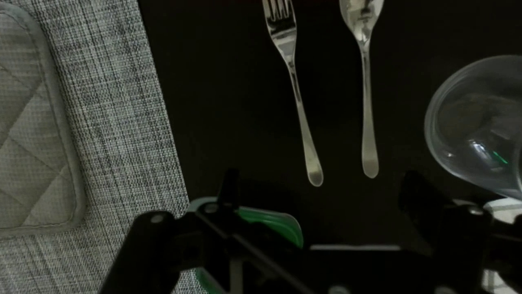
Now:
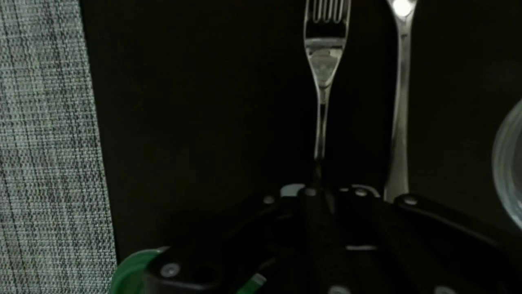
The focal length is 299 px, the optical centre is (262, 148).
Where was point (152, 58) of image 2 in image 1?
[204, 85]
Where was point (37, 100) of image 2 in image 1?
[130, 121]
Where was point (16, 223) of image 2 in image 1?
[124, 202]
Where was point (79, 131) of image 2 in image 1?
[160, 138]
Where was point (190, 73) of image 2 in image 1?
[229, 92]
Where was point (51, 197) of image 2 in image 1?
[145, 183]
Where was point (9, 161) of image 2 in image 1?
[115, 163]
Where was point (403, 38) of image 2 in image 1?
[364, 56]
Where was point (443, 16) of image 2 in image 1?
[389, 38]
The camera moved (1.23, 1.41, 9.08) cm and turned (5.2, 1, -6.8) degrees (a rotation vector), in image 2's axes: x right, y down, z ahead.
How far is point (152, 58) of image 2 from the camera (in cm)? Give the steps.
Match in image 1: (204, 85)
Lens distortion: small
Corrected for the turn = (204, 85) rotated by (-5.2, -1, 6.8) degrees = (206, 106)
Parallax in x = 206 − 152 = 54 px
Pixels from centre = 206 − 262 = -56 px
Depth = (focal length × move right − pixels from centre × move ahead) / parallax = (299 × 1.23 − (-56) × 9.08) / 54 = (367.77 − (-508.48)) / 54 = 876.25 / 54 = 16.2 cm
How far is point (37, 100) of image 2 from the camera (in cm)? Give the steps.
Match in image 1: (130, 121)
Lens distortion: small
Corrected for the turn = (130, 121) rotated by (-5.2, -1, 6.8) degrees = (127, 132)
Parallax in x = 127 − 37 = 90 px
Pixels from centre = 127 − 262 = -135 px
Depth = (focal length × move right − pixels from centre × move ahead) / parallax = (299 × 1.23 − (-135) × 9.08) / 90 = (367.77 − (-1225.8)) / 90 = 1593.57 / 90 = 17.7 cm
